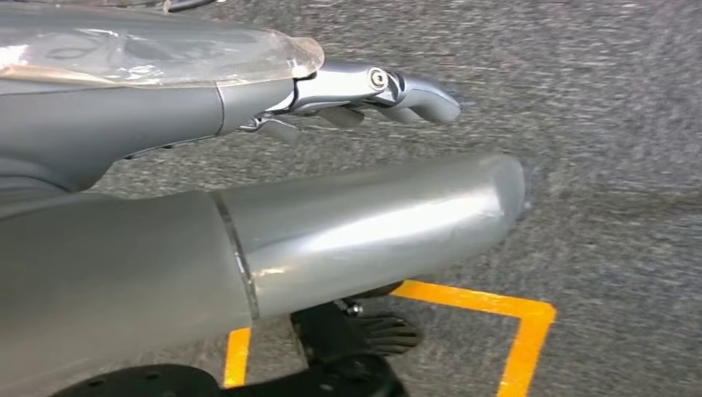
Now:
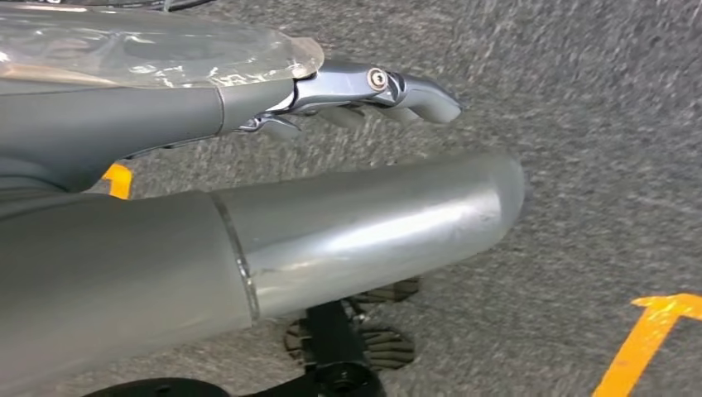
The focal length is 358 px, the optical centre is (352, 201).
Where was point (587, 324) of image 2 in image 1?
[586, 299]
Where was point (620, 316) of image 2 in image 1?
[618, 288]
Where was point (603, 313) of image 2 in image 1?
[601, 286]
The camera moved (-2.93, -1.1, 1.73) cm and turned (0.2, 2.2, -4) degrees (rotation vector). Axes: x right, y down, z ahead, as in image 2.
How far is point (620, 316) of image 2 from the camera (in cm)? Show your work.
Same point in image 1: (618, 288)
Lens distortion: small
With the camera's turn undone = (618, 288) rotated by (-0.2, -2.2, 4) degrees = (591, 304)
Disparity in x = 591 - 620 = -29 px
Pixels from centre = 591 - 352 = 239 px
Depth = (focal length * move right - pixels from centre * move ahead) / disparity = (358 * (-2.93) - 239 * 1.73) / (-29) = (-1048.94 - 413.47) / (-29) = -1462.41 / (-29) = 50.4 cm
